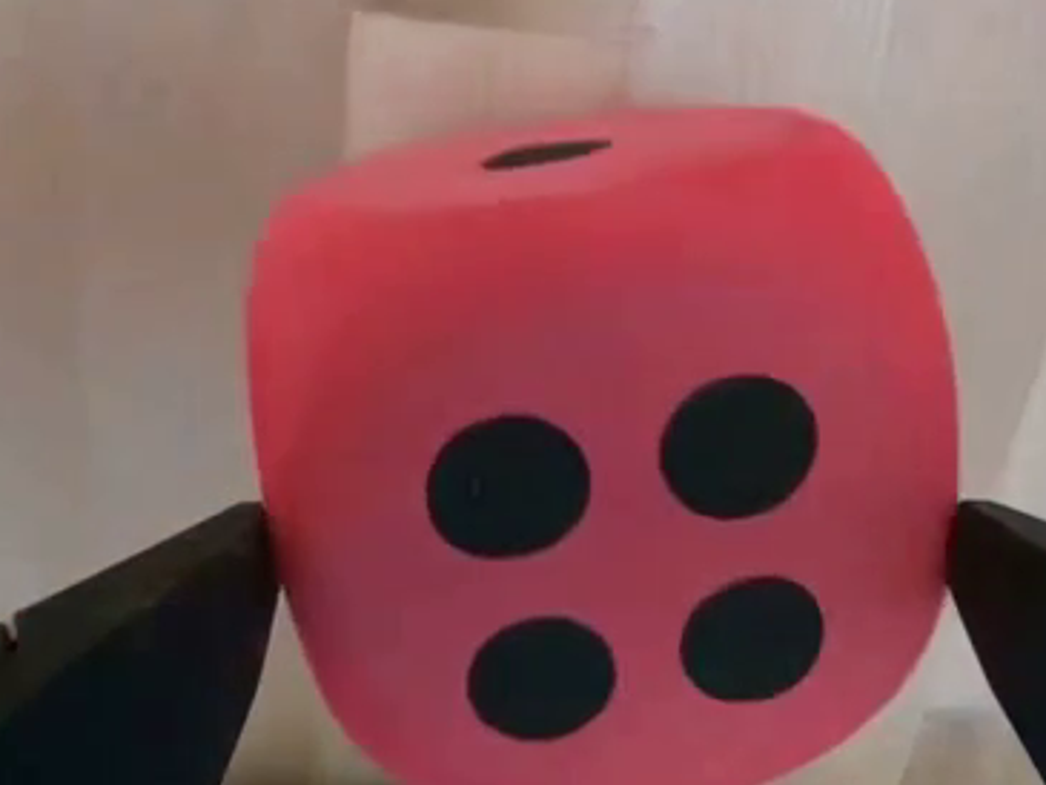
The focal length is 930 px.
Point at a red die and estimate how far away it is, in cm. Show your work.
Location: (606, 419)
Edge pixels: (273, 515), (954, 416)
Apparent size = sqrt((954 - 273)^2 + (515 - 416)^2) = 688 px
Actual size: about 7.3 cm
Depth = focal length * actual size / apparent size = 930 * 7.3 / 688 = 9.9 cm
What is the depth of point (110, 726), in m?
0.073
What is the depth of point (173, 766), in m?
0.083
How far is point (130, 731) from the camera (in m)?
0.076
